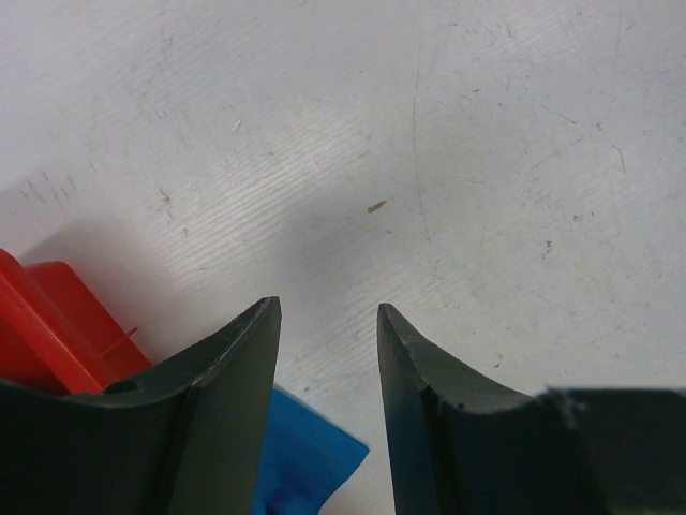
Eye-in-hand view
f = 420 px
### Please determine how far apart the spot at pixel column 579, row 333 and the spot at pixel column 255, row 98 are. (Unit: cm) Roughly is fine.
25 cm

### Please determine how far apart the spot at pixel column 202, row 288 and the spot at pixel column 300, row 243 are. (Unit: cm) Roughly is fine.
7 cm

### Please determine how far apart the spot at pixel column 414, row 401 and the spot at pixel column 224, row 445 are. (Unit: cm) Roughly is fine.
4 cm

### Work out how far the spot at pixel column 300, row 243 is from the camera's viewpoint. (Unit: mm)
Its depth is about 256 mm.

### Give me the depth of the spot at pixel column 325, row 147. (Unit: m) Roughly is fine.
0.25 m.

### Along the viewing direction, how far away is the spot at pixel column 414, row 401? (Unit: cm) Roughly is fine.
7 cm or so.

